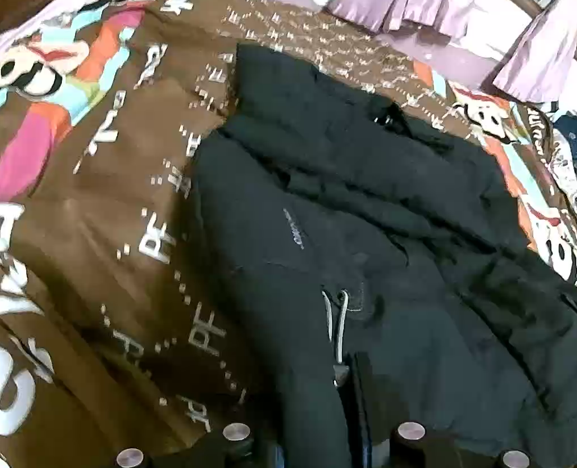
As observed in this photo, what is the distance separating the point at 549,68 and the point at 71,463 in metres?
1.749

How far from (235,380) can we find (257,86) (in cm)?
36.1

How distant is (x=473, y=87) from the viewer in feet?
4.189

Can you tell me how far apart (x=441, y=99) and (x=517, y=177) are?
0.409 metres

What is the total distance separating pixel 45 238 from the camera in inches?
8.64

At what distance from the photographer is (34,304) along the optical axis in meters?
0.193

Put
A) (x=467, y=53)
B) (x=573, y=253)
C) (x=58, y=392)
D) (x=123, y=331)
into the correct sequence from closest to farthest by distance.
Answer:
(x=58, y=392) < (x=123, y=331) < (x=573, y=253) < (x=467, y=53)

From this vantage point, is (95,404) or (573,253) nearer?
(95,404)

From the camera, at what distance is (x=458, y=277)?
0.392m

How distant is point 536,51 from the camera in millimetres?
1022

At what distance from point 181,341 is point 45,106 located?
0.429 meters

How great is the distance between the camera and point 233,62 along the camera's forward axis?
54.7 centimetres

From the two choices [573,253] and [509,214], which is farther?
[573,253]

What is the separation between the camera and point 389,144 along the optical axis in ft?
1.523

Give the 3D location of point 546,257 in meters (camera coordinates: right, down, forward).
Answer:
(0.612, 0.038, 0.666)

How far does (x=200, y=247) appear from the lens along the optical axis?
0.230m

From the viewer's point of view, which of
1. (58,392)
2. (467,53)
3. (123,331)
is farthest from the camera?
(467,53)

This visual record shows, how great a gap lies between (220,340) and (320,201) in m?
0.183

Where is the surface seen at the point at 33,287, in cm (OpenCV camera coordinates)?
(-19.6, 3.4, 21.2)

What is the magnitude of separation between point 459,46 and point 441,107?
28.25 inches

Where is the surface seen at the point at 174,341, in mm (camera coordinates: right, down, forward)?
(-85, 76, 238)

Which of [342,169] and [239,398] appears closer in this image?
[239,398]

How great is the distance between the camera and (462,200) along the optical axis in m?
0.461
